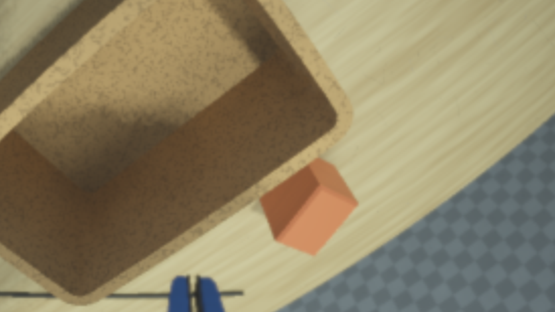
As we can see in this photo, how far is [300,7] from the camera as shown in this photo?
0.185 m

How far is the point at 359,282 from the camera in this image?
67.5 cm

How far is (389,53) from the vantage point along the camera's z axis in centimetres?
20.6

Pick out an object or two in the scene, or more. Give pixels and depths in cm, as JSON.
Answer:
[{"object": "block", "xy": [308, 207], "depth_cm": 19.5}, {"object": "bin", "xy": [142, 120], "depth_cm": 18.7}]

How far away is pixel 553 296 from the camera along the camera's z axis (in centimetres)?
50.2

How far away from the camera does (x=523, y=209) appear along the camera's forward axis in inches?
23.74

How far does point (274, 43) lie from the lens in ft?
0.611

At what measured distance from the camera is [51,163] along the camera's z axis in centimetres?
18.5

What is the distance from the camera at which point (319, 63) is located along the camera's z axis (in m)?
0.126
